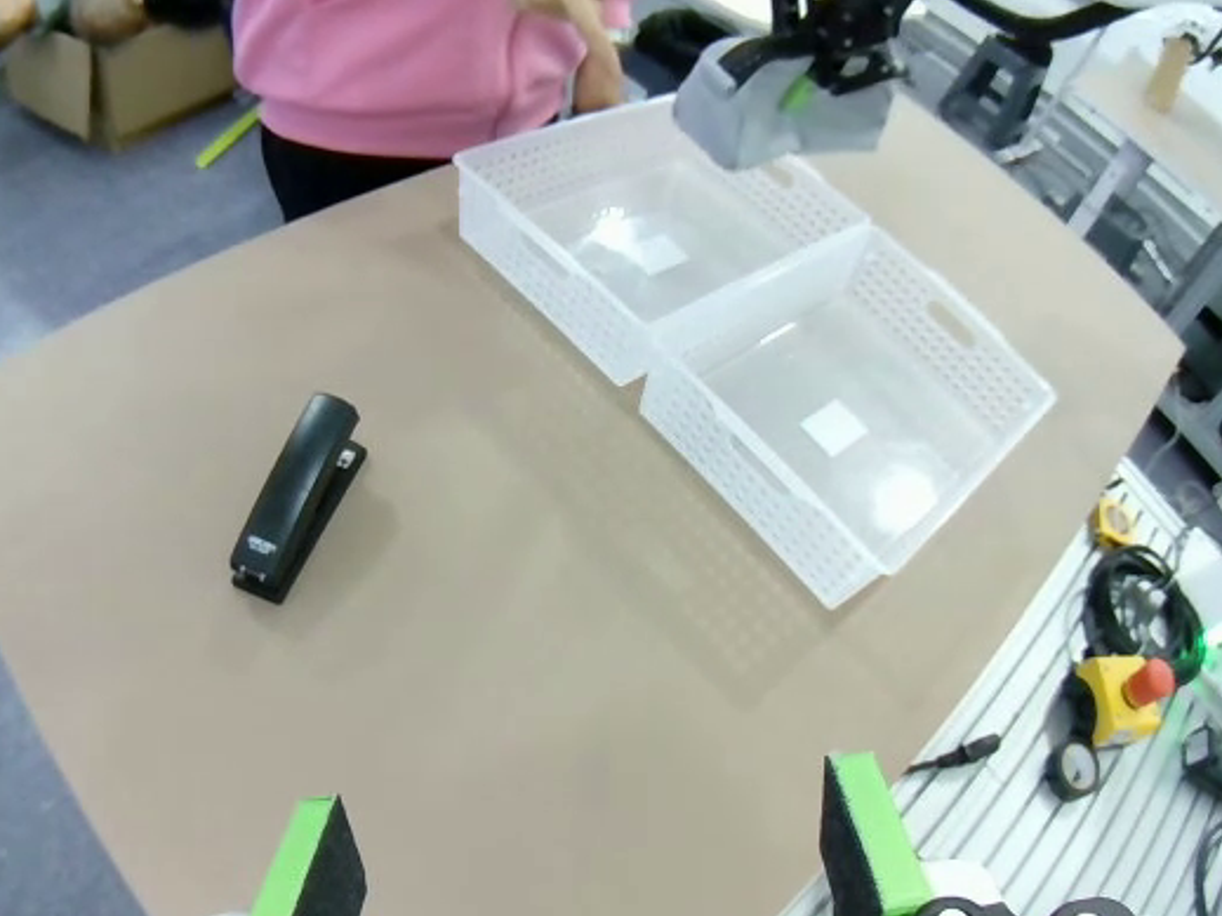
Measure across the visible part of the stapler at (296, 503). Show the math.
Actual size ≈ 12.0 cm
Endpoints: (249, 591), (349, 405)
Size in pixels = √((349 − 249)² + (591 − 405)²) = 211 px
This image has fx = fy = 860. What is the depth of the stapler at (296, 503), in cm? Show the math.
Depth = focal length × actual size / size in pixels = 860 × 12.0 / 211 = 48.9 cm
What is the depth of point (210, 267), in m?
0.60
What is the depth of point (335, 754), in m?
0.44
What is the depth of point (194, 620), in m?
0.47
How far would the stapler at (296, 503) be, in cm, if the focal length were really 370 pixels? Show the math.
Depth = focal length × actual size / size in pixels = 370 × 12.0 / 211 = 21.0 cm
